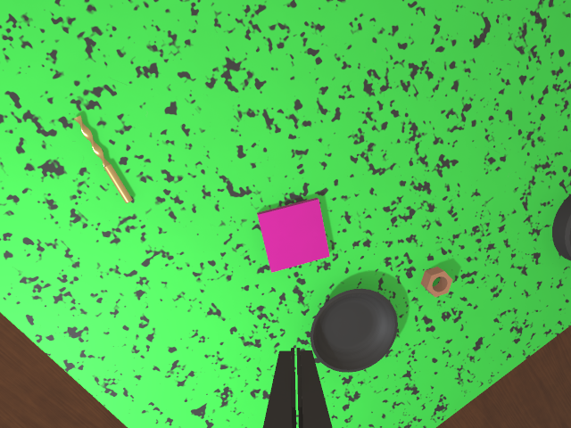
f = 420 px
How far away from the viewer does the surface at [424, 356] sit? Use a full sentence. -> By my estimate, the surface at [424, 356] is 46.7 centimeters from the camera.
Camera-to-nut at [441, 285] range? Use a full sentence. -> The nut at [441, 285] sits 44.2 centimeters from the camera.
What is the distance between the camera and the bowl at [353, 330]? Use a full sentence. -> The distance from the camera to the bowl at [353, 330] is 43.7 centimeters.
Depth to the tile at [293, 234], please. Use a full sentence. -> The camera is separated from the tile at [293, 234] by 39.5 centimeters.
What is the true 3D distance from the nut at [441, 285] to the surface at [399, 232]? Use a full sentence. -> The real-world distance between the nut at [441, 285] and the surface at [399, 232] is approximately 7.8 centimeters.
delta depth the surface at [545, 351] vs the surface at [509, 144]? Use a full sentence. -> Taking the surface at [509, 144] as the reference, the surface at [545, 351] is farther away by 133.0 centimeters.
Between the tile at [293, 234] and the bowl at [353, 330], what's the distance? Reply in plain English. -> Straight-line distance, the tile at [293, 234] to the bowl at [353, 330]: 12.7 centimeters.
